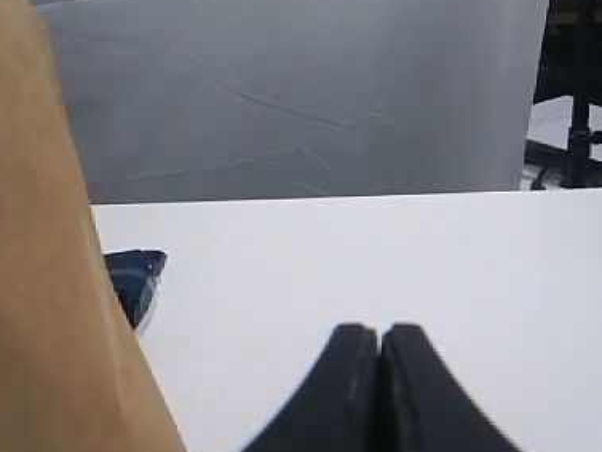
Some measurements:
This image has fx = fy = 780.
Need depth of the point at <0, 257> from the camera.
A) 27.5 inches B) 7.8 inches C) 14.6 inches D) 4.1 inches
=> B
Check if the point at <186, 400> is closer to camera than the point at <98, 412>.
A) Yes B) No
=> B
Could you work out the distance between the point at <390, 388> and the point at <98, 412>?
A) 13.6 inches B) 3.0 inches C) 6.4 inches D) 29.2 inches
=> C
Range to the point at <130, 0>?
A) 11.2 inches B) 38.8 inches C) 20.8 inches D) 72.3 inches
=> B
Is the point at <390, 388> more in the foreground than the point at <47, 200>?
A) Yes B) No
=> A
